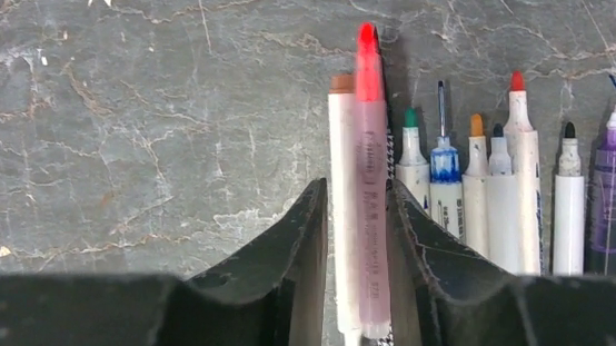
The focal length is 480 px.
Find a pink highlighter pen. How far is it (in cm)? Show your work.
Position in the image: (369, 86)
Edges: (369, 23), (374, 338)
Apparent size = √((374 - 369)² + (338 - 23)²) = 315 px
Real size ≈ 11.4 cm
Distance = focal length × real size / apparent size = 480 × 11.4 / 315 = 17.4 cm
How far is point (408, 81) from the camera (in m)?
0.174
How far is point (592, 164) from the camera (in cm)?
16.2
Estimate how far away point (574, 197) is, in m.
0.156
